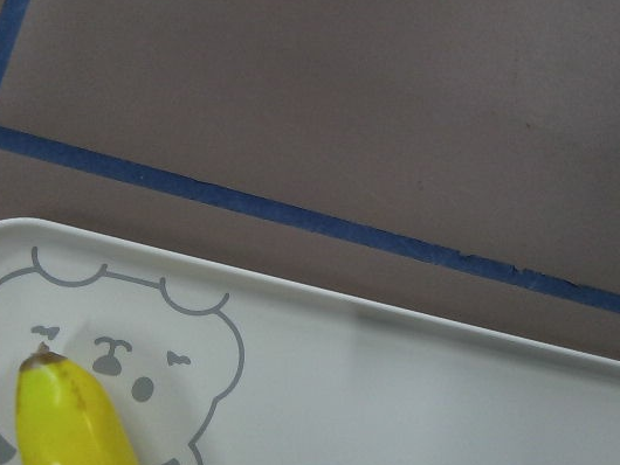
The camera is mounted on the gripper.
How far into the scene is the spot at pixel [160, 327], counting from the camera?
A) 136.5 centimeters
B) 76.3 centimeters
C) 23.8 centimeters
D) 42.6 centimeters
C

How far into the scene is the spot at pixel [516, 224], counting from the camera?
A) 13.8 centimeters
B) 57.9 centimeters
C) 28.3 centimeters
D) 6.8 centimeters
C

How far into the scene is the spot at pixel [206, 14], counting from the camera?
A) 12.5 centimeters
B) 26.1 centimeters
B

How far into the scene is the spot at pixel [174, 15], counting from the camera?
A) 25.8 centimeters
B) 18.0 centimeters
A

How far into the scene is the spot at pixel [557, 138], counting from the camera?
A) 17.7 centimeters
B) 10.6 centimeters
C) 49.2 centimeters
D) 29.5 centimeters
D

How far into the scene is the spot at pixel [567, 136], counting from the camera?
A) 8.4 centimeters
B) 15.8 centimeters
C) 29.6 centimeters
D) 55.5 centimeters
C

